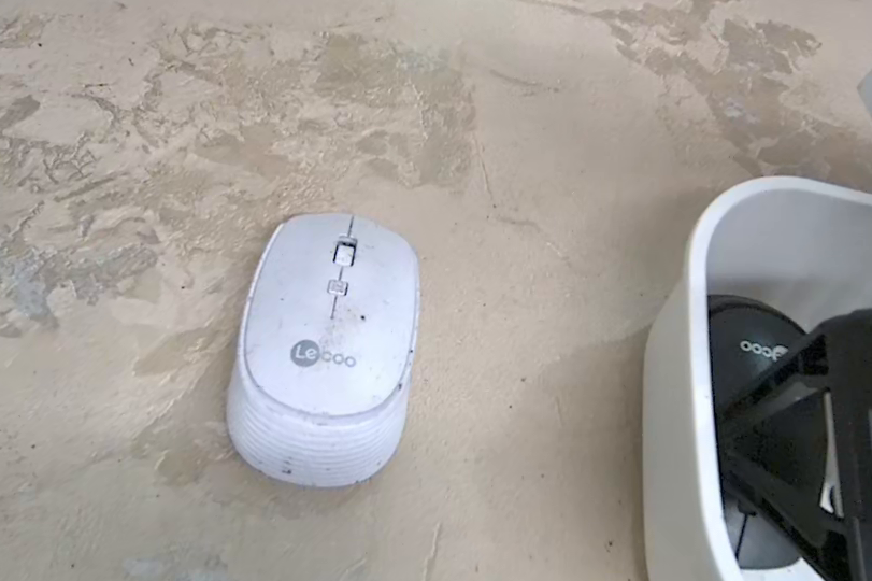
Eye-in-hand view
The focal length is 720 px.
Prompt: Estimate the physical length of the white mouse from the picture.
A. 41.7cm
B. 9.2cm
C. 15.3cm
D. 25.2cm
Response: B

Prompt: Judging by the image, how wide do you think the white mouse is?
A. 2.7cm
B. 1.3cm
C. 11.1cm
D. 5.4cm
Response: D

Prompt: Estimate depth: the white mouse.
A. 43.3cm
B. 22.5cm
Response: B

